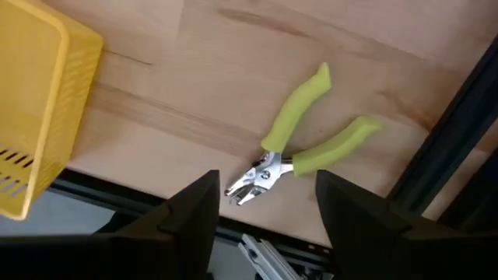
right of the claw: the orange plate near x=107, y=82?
I don't see an orange plate.
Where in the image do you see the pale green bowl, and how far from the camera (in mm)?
This photo doesn't show any pale green bowl.
pliers visible?
Yes.
